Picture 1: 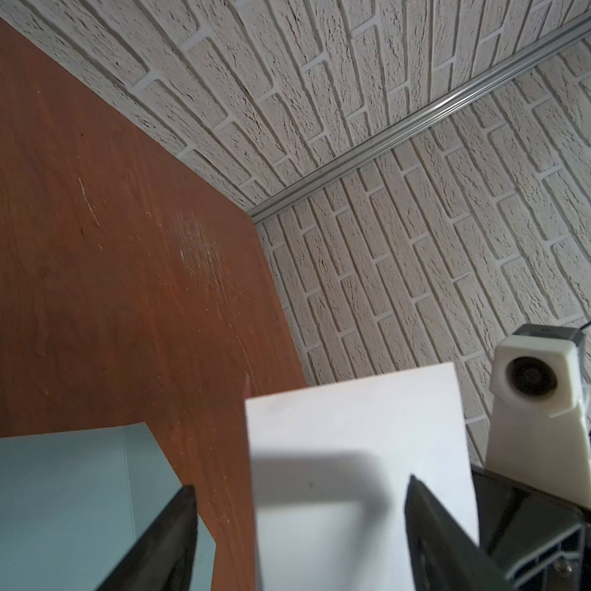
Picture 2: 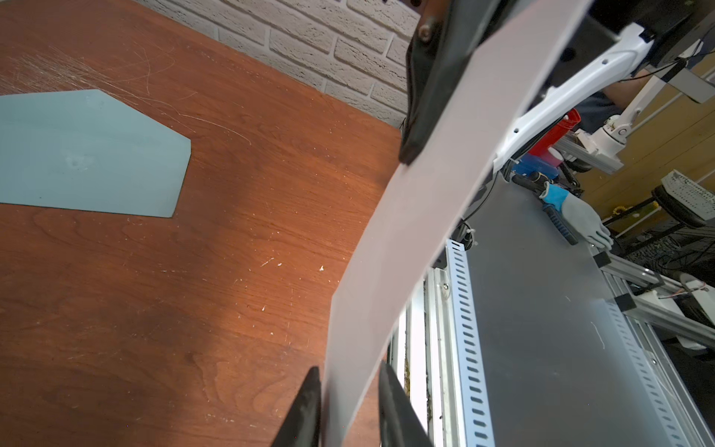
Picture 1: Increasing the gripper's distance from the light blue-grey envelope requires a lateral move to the right.
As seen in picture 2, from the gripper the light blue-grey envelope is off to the left.
